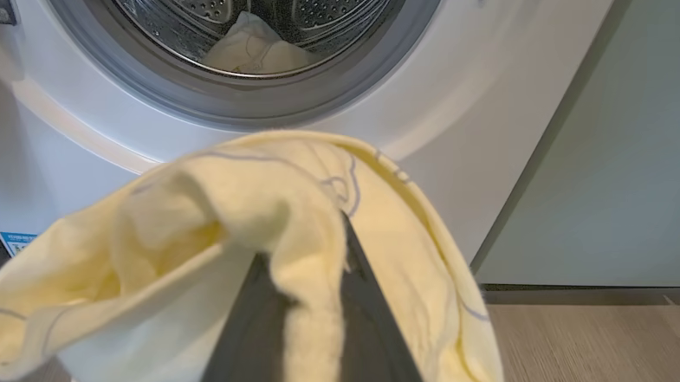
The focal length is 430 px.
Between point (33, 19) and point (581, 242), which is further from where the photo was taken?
point (581, 242)

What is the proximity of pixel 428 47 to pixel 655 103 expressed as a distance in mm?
230

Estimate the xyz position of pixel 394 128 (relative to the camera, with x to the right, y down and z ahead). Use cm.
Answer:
(5.5, -6.2, 42.5)

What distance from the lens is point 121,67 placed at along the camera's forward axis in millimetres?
361

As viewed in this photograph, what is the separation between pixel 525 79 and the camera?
14.81 inches

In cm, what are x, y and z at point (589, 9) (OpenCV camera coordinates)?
(20.0, -14.4, 33.4)

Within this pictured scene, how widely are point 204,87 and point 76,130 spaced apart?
131mm

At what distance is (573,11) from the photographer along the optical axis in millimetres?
334

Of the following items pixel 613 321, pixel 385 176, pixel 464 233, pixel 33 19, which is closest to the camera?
pixel 385 176

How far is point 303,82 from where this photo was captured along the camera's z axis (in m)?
0.404

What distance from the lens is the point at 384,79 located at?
389 millimetres

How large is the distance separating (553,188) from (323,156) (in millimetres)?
445

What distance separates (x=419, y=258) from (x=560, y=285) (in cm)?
61.5

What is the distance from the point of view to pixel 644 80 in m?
0.387

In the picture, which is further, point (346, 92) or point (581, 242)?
point (581, 242)

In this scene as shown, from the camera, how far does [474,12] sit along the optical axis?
1.141ft

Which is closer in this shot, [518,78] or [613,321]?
[518,78]

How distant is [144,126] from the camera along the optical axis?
40.5 centimetres

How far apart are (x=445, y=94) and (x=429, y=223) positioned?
31.5 cm

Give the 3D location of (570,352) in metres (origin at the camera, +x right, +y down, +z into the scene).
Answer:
(0.338, 0.237, 0.650)

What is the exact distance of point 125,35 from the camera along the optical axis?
1.202 feet

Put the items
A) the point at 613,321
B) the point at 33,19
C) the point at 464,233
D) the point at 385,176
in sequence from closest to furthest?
the point at 385,176
the point at 33,19
the point at 464,233
the point at 613,321

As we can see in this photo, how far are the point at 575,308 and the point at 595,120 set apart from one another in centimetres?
41.0
